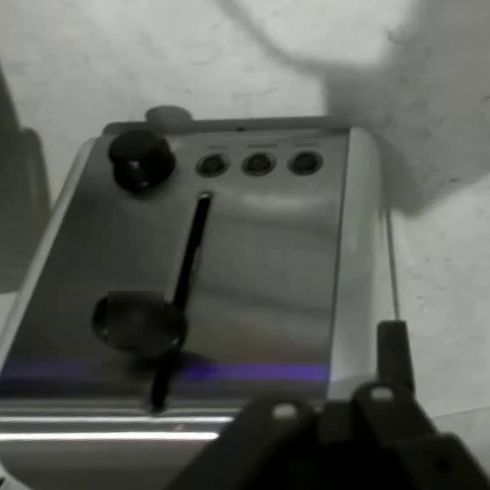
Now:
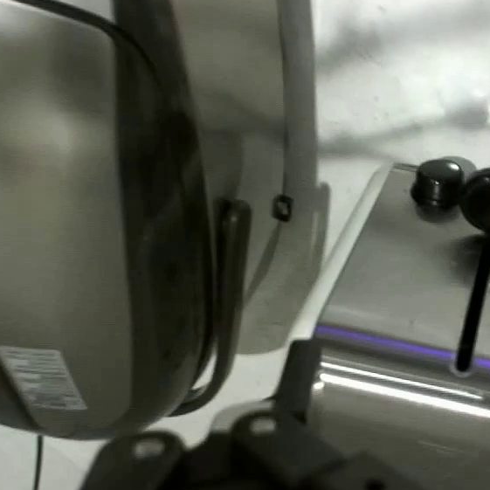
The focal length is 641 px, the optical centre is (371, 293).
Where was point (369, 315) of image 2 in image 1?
[67, 357]
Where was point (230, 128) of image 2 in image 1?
out of view
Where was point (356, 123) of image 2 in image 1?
[51, 66]
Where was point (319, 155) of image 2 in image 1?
[13, 99]
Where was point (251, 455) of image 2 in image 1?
on the gripper
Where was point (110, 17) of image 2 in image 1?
out of view
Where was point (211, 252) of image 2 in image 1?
out of view
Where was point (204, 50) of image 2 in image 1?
out of view
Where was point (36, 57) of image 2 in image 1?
out of view
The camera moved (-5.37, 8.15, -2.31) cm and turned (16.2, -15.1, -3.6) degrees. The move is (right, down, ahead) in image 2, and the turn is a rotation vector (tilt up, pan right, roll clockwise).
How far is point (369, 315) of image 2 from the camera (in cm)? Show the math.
Match in image 1: (67, 357)
Lens distortion: small
Without the rotation = (67, 357) rotated by (-16.2, 15.1, 3.6) degrees = (234, 523)
Parallax in y = 523 − 315 = 208 px
Pixels from centre = 523 − 293 = 230 px
Depth = (focal length × move down − pixels from centre × move ahead) / parallax = (641 × 8.15 − 230 × (-2.31)) / 208 = (5224.15 − (-531.3)) / 208 = 5755.45 / 208 = 27.7 cm
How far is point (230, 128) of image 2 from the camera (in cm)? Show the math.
Match in image 1: out of view, so can't triangulate
Depth ≈ 28.9 cm
